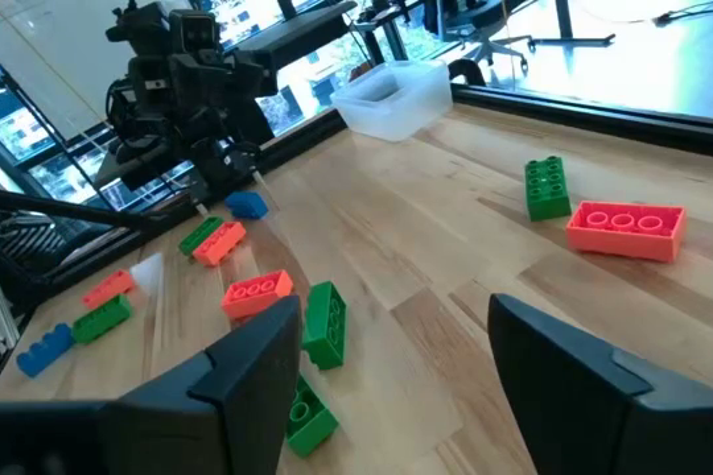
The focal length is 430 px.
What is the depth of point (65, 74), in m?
2.902
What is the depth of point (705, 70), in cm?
213.8
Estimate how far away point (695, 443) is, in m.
0.048
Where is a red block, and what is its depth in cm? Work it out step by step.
Position in the image: (613, 228)
Edges: (622, 255), (628, 205)
Span in pixels = sqrt((628 - 622)^2 + (255 - 205)^2) = 50 px
Physical span: about 3.6 cm
Depth = focal length * physical span / span in pixels = 430 * 3.6 / 50 = 31.0 cm
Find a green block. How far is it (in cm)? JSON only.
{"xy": [549, 205], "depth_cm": 34.7}
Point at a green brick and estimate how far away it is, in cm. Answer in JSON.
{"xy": [111, 314], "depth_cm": 51.5}
